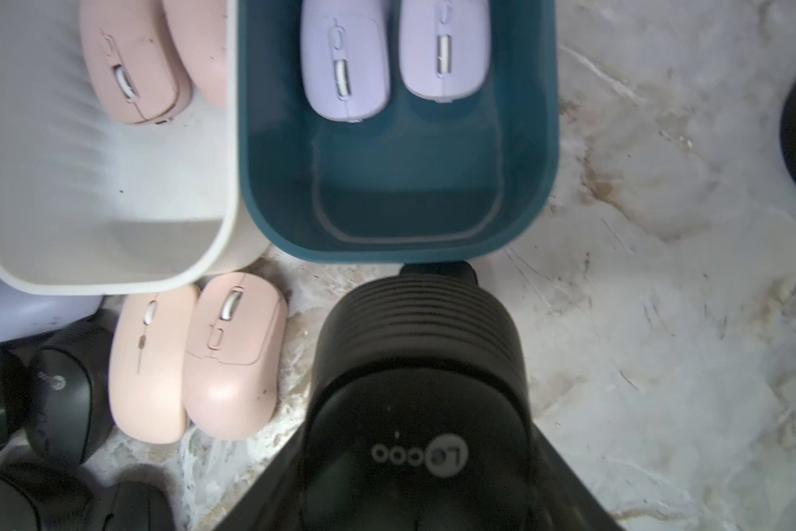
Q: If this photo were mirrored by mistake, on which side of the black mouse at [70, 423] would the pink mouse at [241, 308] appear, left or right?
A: left
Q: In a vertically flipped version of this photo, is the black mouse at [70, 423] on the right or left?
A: left
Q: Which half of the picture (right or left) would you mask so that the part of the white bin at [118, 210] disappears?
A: left
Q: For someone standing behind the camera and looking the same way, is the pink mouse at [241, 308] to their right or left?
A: left
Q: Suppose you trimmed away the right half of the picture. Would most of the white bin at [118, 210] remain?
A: yes
